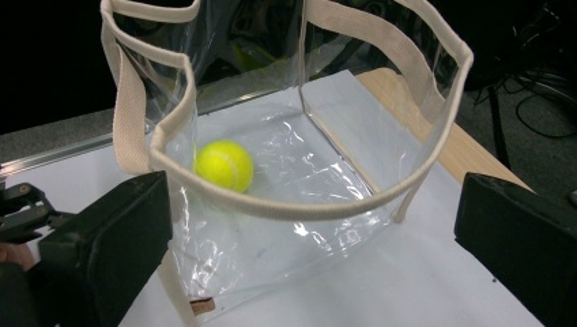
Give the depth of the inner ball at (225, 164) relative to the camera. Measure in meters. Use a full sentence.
From the viewpoint of this photo, the inner ball at (225, 164) is 0.308 m away.
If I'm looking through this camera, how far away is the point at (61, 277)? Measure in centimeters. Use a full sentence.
Seen from the camera, the point at (61, 277) lies at a depth of 5.3 cm.
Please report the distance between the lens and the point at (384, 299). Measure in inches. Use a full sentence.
Along the camera's viewing axis, the point at (384, 299) is 11.3 in out.
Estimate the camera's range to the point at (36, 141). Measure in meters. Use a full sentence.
The depth of the point at (36, 141) is 1.244 m.
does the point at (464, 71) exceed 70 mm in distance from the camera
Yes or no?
Yes.
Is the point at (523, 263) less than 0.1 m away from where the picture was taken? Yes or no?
Yes.
